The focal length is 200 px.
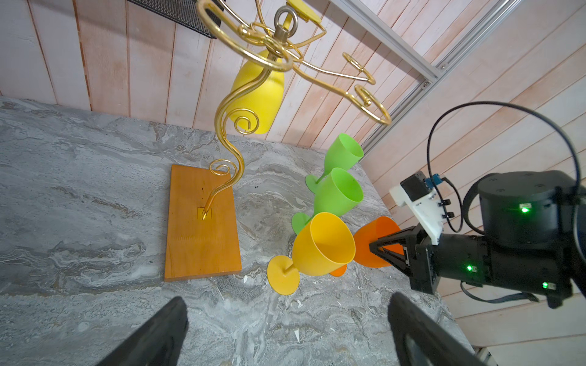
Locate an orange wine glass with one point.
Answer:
(377, 226)

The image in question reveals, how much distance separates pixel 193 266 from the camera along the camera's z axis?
32.5cm

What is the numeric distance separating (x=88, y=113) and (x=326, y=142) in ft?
2.182

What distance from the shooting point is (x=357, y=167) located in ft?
2.760

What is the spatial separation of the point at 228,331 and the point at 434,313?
22.69 inches

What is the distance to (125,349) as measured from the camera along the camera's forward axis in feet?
0.214

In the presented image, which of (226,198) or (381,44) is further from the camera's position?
(381,44)

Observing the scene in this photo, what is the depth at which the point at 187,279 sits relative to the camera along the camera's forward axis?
32.8 centimetres

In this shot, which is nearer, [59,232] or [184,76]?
[59,232]

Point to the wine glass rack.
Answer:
(222, 136)

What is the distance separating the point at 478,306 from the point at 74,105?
113.7cm

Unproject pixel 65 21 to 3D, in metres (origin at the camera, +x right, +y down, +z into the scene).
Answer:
(-0.353, -0.248, 0.326)

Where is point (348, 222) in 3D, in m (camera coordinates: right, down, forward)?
(0.180, 0.098, 0.609)

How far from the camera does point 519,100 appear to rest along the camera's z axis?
0.557 m

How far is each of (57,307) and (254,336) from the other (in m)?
0.256

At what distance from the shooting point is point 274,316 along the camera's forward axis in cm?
36.2

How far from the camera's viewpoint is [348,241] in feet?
1.080

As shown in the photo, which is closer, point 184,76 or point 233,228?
point 233,228

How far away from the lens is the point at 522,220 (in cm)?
19.5

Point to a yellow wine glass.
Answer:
[256,95]
